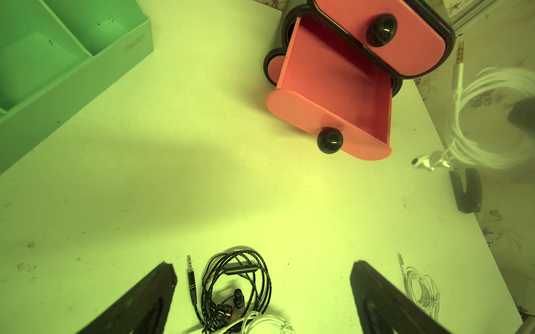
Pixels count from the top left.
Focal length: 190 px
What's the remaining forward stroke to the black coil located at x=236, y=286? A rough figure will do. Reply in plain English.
Around 68 mm forward.
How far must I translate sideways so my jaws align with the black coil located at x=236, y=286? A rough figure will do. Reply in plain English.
Estimate: 31 mm to the left.
